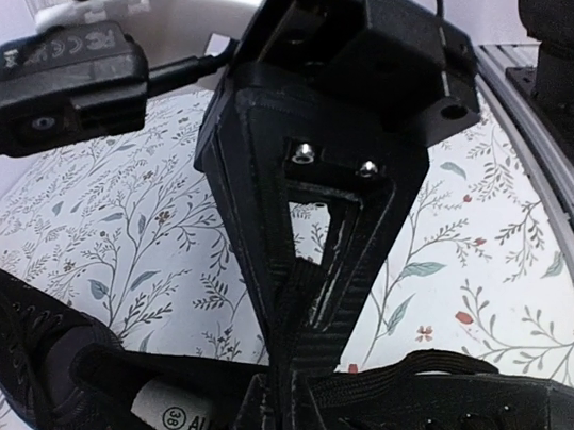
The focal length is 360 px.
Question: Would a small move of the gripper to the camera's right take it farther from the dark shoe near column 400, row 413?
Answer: no

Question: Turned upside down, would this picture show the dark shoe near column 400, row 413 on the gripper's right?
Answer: no

